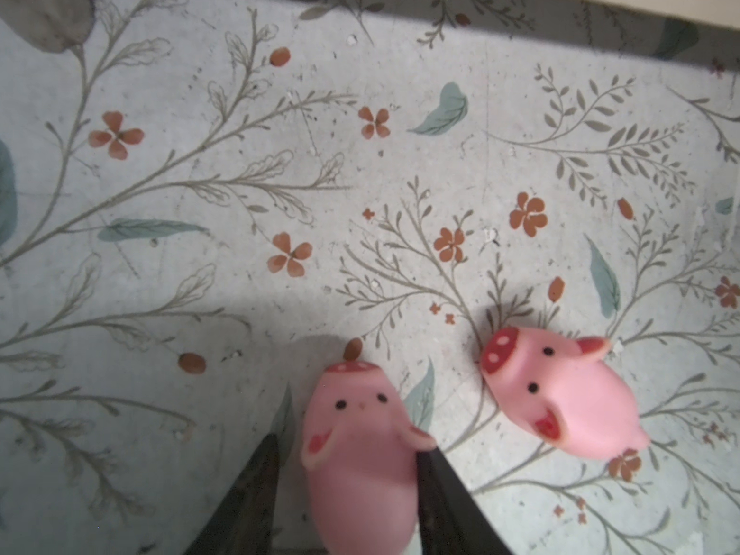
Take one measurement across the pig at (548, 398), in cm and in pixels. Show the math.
Physical size ~ 3.3 cm
Edge pixels: (507, 417), (612, 371)
Size in the image = sqrt((612 - 507)**2 + (417 - 371)**2) = 115 px
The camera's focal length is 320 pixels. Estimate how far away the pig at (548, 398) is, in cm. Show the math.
Distance = focal length * physical size / size in the image = 320 * 3.3 / 115 = 9.2 cm
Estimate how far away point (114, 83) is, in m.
0.10
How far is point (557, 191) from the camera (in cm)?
12.9
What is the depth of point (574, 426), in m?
0.09
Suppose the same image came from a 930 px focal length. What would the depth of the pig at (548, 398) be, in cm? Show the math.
Distance = focal length * physical size / size in the image = 930 * 3.3 / 115 = 26.7 cm
